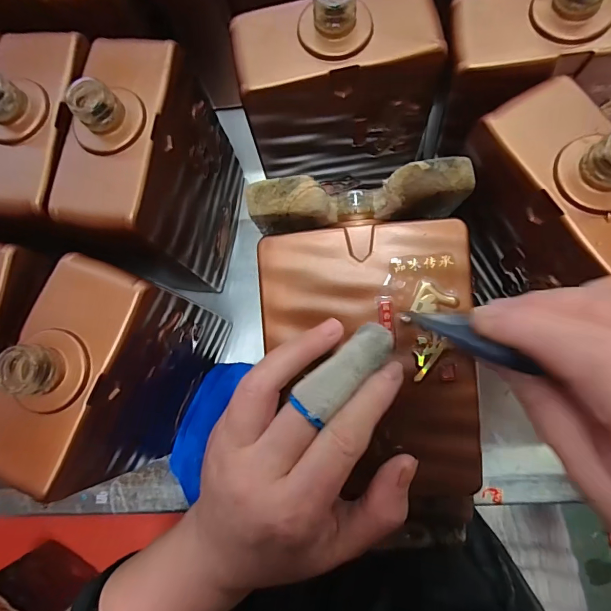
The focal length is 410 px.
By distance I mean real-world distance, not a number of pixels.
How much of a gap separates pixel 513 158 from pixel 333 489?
17.5 centimetres

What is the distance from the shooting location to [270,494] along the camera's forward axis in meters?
0.18

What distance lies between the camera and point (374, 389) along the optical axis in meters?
0.19

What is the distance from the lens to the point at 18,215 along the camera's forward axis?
0.696ft

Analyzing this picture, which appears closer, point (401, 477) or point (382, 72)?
point (401, 477)

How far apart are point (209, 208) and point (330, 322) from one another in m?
0.15

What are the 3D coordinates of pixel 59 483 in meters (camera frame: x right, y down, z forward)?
(-0.114, 0.083, 0.189)

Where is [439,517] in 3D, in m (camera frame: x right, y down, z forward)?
(0.084, 0.134, 0.256)

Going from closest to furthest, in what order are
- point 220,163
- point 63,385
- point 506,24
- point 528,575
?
point 63,385 < point 506,24 < point 220,163 < point 528,575

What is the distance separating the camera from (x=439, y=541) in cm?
25.9

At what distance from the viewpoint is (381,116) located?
25.0 cm

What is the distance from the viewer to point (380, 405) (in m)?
0.19

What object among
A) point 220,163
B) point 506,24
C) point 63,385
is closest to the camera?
point 63,385

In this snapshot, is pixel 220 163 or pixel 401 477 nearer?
pixel 401 477

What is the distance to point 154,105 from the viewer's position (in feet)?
0.70

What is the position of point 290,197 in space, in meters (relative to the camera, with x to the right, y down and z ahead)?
(-0.007, -0.055, 0.206)

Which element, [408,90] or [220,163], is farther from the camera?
[220,163]

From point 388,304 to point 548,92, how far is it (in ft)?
0.43

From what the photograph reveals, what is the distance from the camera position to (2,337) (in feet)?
0.69

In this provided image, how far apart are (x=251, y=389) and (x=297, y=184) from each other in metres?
0.10

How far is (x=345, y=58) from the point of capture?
21.1 cm

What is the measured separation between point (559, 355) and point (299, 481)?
0.11m
